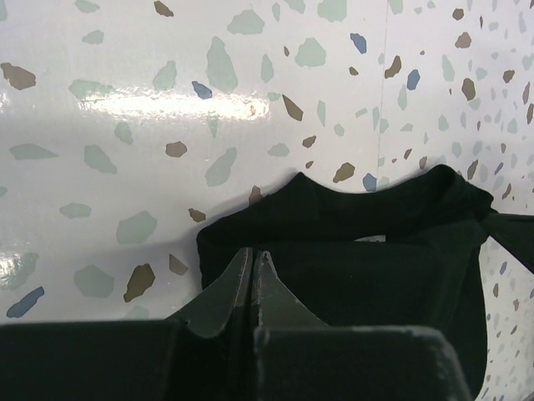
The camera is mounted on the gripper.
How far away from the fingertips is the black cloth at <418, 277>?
15.5 centimetres

